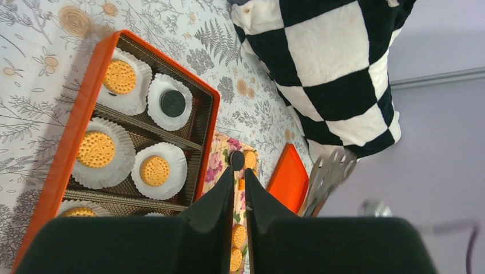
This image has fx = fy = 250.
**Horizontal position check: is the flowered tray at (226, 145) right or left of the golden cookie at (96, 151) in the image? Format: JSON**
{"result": "right"}

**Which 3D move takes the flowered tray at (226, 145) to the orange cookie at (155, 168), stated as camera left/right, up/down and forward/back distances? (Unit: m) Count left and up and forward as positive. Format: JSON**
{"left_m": 0.101, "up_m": -0.032, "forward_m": -0.157}

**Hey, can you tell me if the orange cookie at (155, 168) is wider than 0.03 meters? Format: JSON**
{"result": true}

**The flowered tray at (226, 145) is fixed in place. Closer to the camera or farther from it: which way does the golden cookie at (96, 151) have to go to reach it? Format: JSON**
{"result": "farther"}

